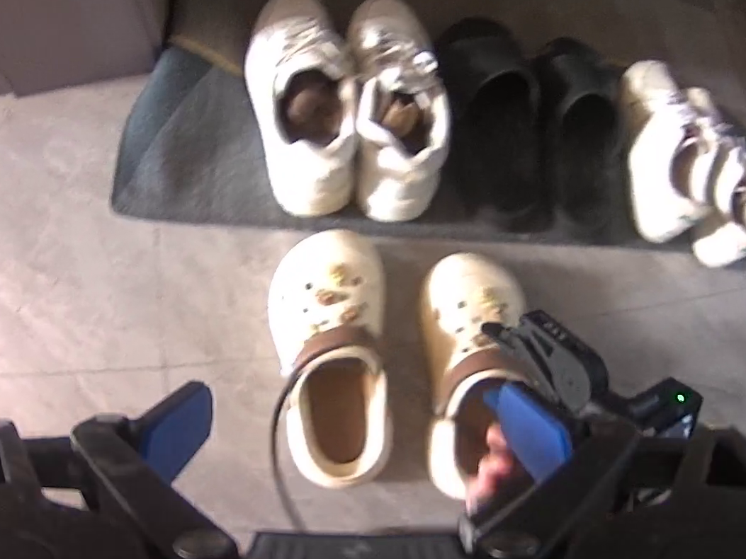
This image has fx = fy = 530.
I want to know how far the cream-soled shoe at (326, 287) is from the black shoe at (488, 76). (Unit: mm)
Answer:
Roughly 306 millimetres.
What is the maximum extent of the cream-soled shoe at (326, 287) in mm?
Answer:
Roughly 260 millimetres.
